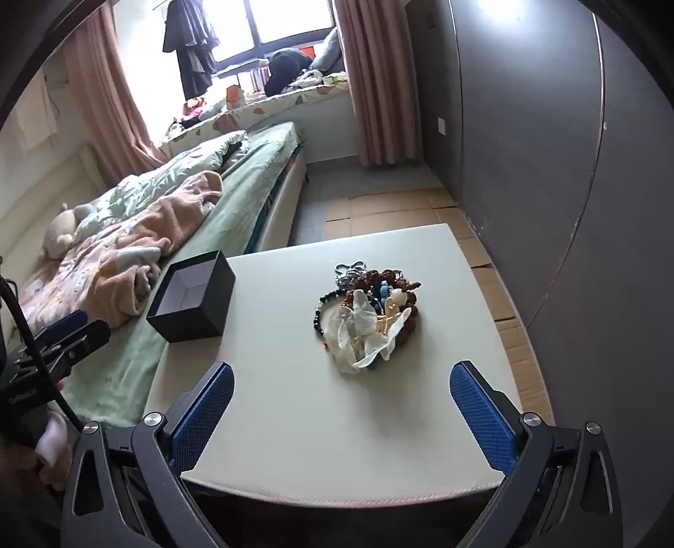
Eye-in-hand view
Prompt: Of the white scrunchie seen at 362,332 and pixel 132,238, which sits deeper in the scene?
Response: Pixel 132,238

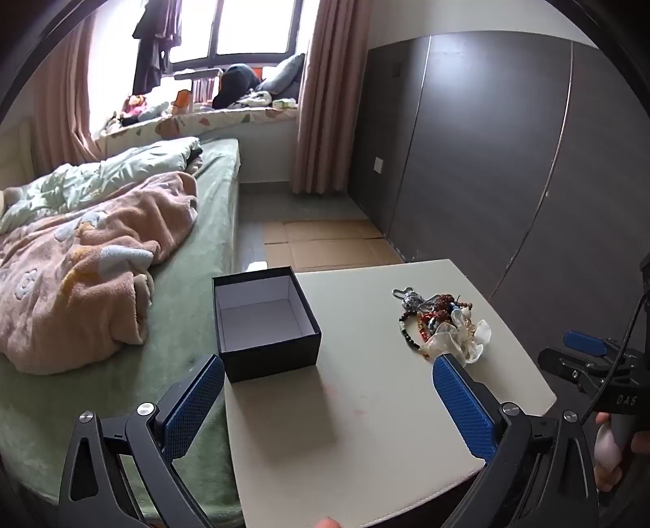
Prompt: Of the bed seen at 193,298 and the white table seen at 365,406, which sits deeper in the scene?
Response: The bed

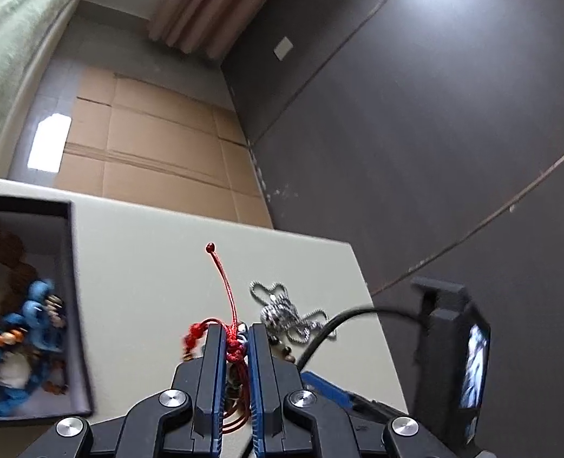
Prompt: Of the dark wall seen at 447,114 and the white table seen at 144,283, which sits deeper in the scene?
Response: The dark wall

